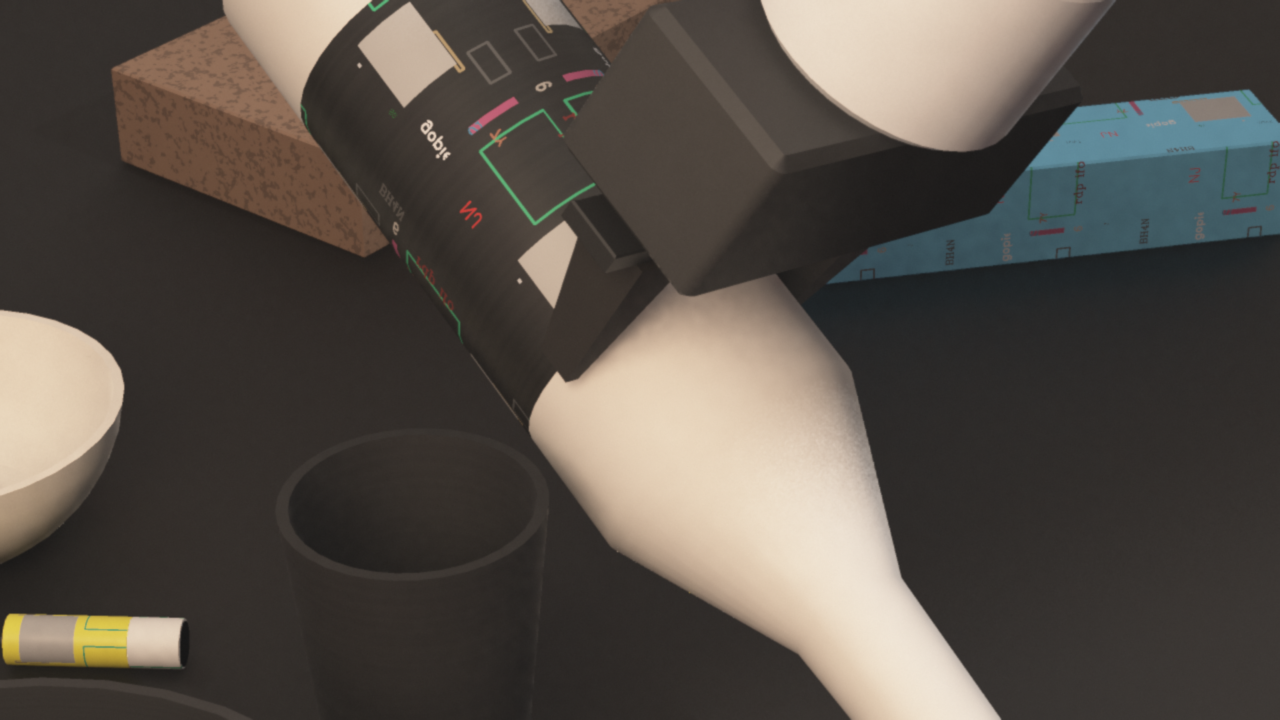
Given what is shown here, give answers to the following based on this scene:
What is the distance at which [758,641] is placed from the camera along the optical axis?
32.25 inches

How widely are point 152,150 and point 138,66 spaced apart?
0.102 feet

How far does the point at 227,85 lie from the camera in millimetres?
1045

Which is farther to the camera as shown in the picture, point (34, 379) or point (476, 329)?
point (34, 379)

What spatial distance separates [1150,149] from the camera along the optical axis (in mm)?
996

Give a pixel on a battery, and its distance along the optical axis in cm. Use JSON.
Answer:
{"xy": [95, 641], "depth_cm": 80.4}

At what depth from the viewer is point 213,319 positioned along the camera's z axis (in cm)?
97.8

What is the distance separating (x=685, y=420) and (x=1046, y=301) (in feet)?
1.008

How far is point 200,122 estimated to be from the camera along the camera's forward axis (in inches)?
40.91

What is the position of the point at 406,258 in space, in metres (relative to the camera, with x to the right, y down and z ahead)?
(-0.061, -0.027, 0.759)

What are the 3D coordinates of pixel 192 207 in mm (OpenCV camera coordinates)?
(-162, -55, 1047)

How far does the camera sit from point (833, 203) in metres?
0.665

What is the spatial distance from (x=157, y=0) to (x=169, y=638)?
467 mm

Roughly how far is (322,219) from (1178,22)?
0.375m

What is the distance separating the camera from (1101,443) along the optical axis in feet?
2.971

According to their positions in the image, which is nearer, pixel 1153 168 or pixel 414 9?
pixel 414 9

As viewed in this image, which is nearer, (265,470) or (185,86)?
(265,470)

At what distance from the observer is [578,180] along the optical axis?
72.8 cm
